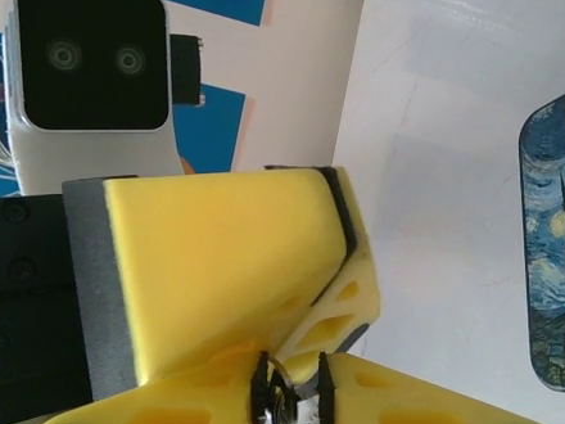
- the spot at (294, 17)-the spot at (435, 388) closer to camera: the spot at (435, 388)
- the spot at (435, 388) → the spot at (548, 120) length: 20.0 cm
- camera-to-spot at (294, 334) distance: 9.0 cm
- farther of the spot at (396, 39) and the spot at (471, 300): the spot at (396, 39)
